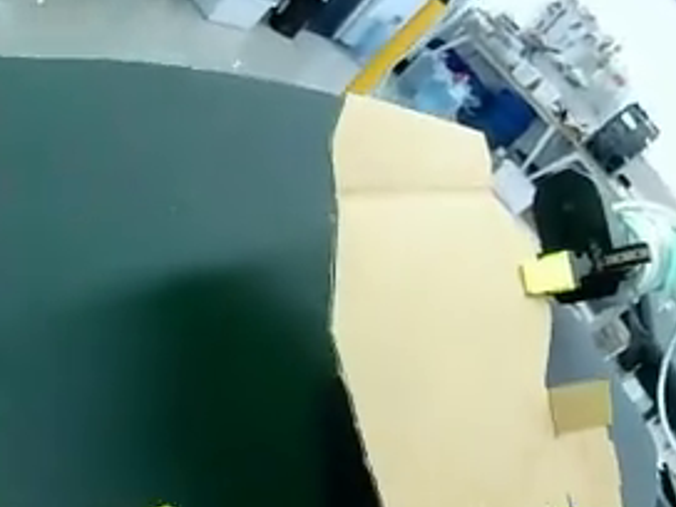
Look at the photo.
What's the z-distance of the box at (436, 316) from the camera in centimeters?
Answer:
25.1
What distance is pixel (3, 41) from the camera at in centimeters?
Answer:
152.4
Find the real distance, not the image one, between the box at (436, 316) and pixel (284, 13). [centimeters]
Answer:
341.7
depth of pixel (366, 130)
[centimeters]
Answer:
23.6
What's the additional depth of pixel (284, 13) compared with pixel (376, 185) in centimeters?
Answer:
298.7
